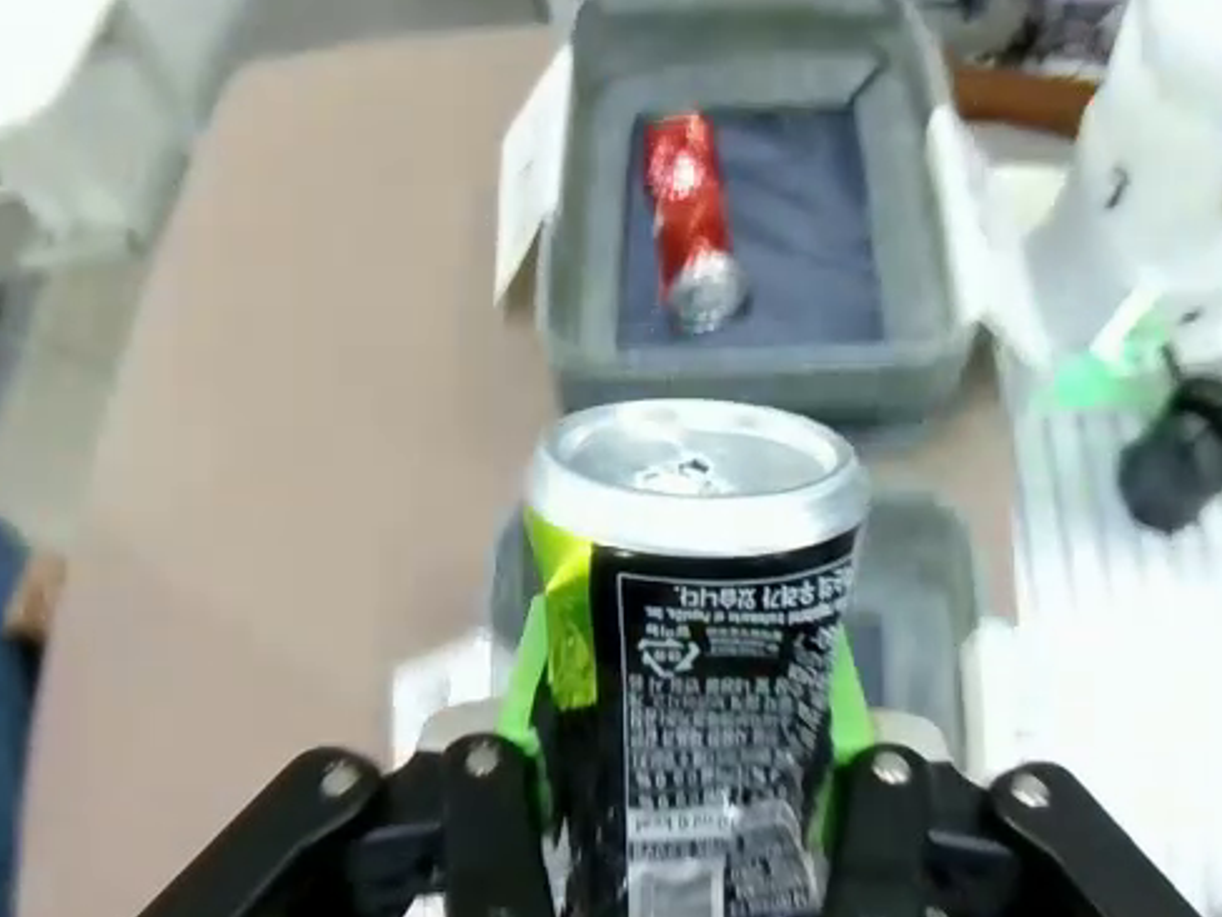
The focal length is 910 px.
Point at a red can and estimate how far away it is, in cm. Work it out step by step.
Position in the image: (687, 216)
Edges: (654, 231), (727, 216)
Apparent size = √((727 − 654)² + (231 − 216)²) = 75 px
True size ≈ 4.5 cm
Distance = focal length × true size ÷ apparent size = 910 × 4.5 ÷ 75 = 54.6 cm
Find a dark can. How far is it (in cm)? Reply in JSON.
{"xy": [697, 652], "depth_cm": 11.3}
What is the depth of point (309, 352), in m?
0.58
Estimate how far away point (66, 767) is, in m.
0.47
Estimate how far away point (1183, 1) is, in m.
0.38
